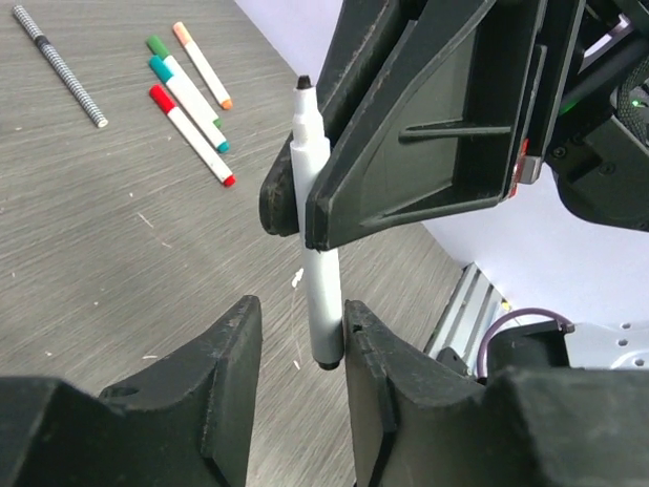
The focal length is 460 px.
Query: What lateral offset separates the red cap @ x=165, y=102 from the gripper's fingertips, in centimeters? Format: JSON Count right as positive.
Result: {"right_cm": -13.6}
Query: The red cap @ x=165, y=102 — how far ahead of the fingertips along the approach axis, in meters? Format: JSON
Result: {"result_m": 0.313}
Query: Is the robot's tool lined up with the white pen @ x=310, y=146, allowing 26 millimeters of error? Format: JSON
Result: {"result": false}
